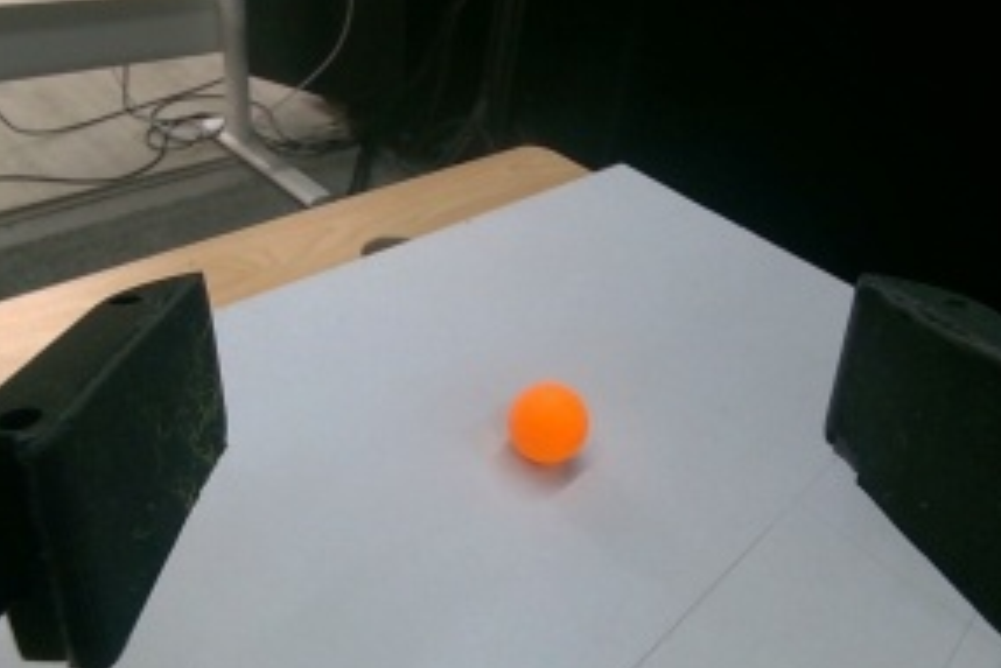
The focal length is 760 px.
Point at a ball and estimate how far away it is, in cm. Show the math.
Location: (547, 424)
Opposite edges: (549, 382), (549, 466)
Apparent span = 466 - 382 = 84 px
Real span ~ 4.1 cm
Distance = focal length * real span / apparent span = 760 * 4.1 / 84 = 37.1 cm
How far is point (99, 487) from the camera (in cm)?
7.1
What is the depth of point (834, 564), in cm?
36.5
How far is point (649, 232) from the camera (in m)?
0.59
